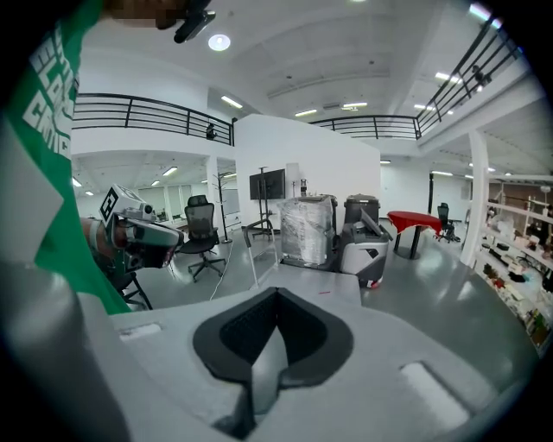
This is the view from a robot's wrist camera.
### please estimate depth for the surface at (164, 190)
6.239 m

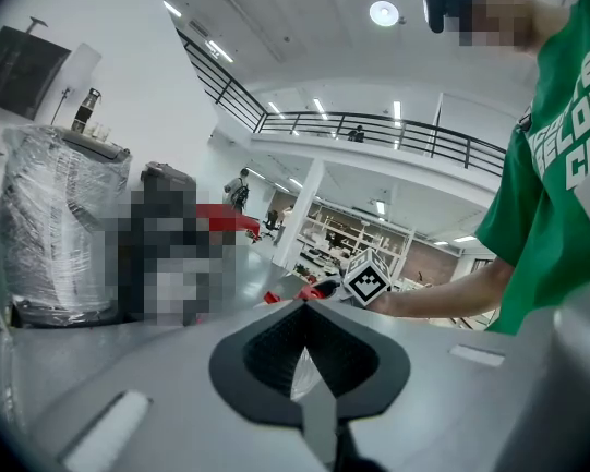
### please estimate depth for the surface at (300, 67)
3.617 m

